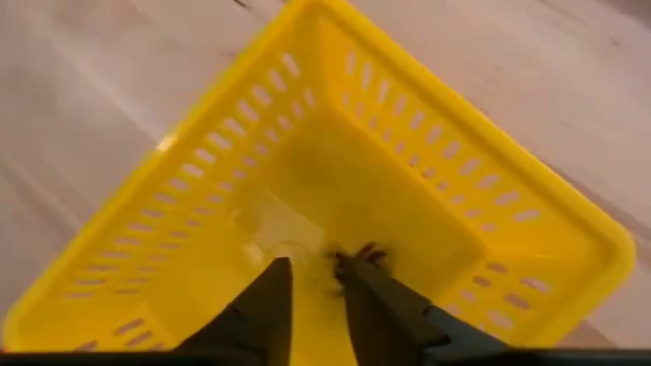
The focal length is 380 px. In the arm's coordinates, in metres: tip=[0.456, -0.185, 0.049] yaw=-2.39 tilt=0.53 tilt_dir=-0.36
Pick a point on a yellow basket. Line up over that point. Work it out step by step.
Yellow basket: pixel (333, 154)
Going straight down, the gripper lands at: (342, 265)
Gap right in the picture ≈ -0.003 m
Gap up in the picture ≈ 0.045 m
Picture right, in the arm's axes = (cos(yaw), sin(yaw)) = (cos(-2.39), sin(-2.39)) = (-0.731, -0.683)
Picture up, in the arm's axes = (-sin(yaw), cos(yaw)) = (0.683, -0.731)
Move = gap right × picture right + gap up × picture up = -0.003 × (-0.731, -0.683) + 0.045 × (0.683, -0.731) = (0.033, -0.031) m
Goal = tip + move = (0.456, -0.185) + (0.033, -0.031) = (0.489, -0.216) m
Distance to move = √(0.033² + (-0.031)²) = 0.045 m
Lined up before moving (within 0.02 m)? 0.045 ≥ 0.02, so no
